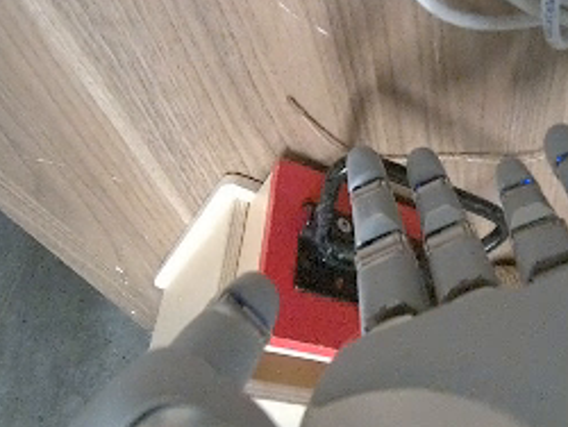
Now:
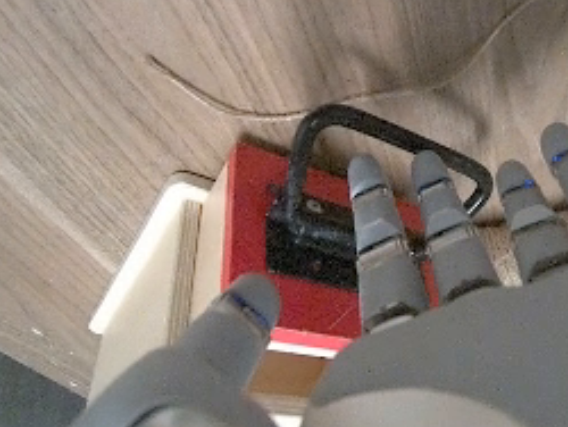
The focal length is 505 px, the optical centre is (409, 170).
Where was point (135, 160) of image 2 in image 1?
[249, 165]
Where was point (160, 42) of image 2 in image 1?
[303, 88]
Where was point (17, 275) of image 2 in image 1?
[120, 228]
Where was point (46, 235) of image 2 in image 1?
[156, 204]
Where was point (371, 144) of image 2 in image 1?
hidden
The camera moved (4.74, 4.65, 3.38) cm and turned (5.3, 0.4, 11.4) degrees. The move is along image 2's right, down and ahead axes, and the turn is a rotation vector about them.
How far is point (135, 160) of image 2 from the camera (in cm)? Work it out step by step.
In image 1: (249, 165)
Lens distortion: small
Corrected for the turn = (249, 165) rotated by (-5.3, -0.4, -11.4) degrees = (251, 244)
Parallax in x = 251 - 135 = 116 px
Pixels from centre = 251 - 409 = -158 px
Depth = (focal length · move right - pixels from centre · move ahead) / parallax = (505 · 4.74 - (-158) · 3.38) / 116 = (2393.7 - (-534.04)) / 116 = 2927.74 / 116 = 25.2 cm
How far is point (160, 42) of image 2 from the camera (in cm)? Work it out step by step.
In image 1: (303, 88)
Lens distortion: small, but non-square pixels can throw off triangulation
Depth ≈ 21.1 cm
